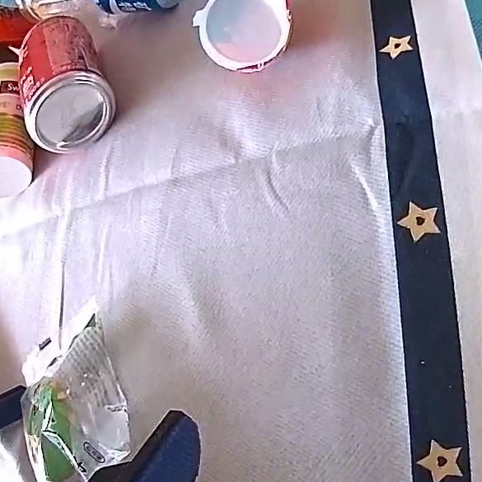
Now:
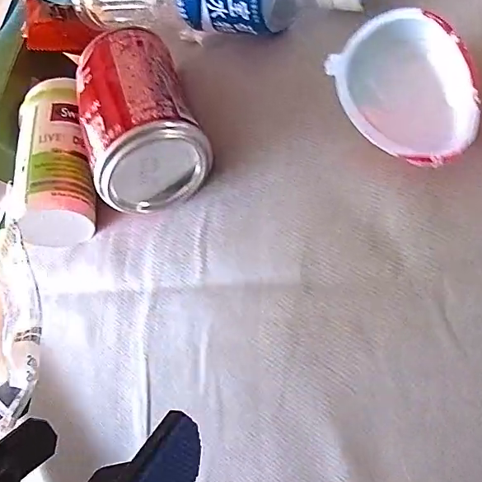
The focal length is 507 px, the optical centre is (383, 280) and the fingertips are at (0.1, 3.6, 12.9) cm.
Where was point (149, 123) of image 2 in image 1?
[64, 73]
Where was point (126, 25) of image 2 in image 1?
[56, 14]
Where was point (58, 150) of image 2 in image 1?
[3, 113]
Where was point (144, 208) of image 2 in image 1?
[63, 146]
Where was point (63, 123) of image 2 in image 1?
[9, 94]
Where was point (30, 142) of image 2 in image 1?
out of view
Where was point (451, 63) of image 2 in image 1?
out of view
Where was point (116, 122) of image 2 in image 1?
[42, 76]
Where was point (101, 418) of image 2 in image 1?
[28, 324]
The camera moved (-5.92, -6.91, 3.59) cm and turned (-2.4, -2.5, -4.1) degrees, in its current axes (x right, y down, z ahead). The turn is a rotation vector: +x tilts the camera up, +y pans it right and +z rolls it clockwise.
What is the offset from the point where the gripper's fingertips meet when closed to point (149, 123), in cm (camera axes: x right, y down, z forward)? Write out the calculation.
Match in image 1: (64, 73)
Lens distortion: too large to triangulate
Depth ≈ 18.7 cm
Right of the camera ≈ -9.7 cm
Down from the camera ≈ -6.5 cm
Offset = (right, down, depth) - fingertips = (-9.7, -6.5, 18.7) - (0.1, 3.6, 12.9) = (-9.8, -10.1, 5.8) cm
Between the fingers? no
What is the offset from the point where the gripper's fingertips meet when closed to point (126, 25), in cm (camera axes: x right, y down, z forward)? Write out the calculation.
Match in image 1: (56, 14)
Lens distortion: too large to triangulate
Depth ≈ 21.7 cm
Right of the camera ≈ -13.5 cm
Down from the camera ≈ -13.4 cm
Offset = (right, down, depth) - fingertips = (-13.5, -13.4, 21.7) - (0.1, 3.6, 12.9) = (-13.6, -17.0, 8.8) cm
Between the fingers? no
